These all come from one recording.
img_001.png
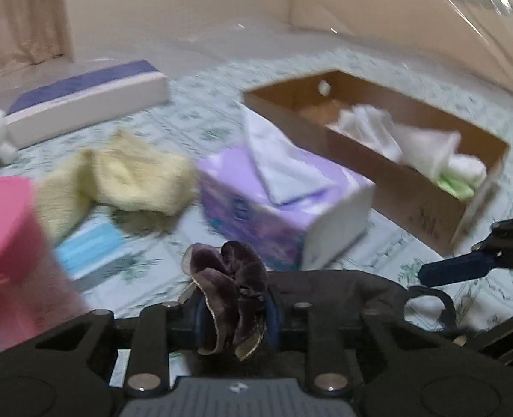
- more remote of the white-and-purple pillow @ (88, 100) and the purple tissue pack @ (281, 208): The white-and-purple pillow.
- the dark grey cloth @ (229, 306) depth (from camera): 125mm.
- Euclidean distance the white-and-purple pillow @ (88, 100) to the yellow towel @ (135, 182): 323mm.
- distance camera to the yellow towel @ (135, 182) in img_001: 304mm.
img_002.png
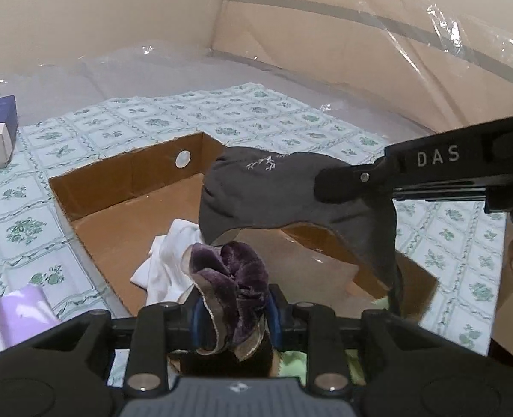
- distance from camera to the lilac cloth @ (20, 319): 153mm.
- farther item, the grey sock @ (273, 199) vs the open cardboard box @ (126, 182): The open cardboard box.
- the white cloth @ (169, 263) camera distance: 244mm.
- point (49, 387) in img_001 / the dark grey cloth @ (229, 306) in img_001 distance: 84mm.
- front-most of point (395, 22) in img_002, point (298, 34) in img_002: Point (395, 22) in img_002.
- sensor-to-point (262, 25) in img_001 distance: 1507mm.
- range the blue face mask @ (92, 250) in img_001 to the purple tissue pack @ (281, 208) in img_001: 191mm.
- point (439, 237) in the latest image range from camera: 450mm.
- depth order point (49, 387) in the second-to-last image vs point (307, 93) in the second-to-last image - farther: Point (307, 93) in the second-to-last image.
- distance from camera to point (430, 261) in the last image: 395mm.
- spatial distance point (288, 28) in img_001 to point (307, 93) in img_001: 1260mm.
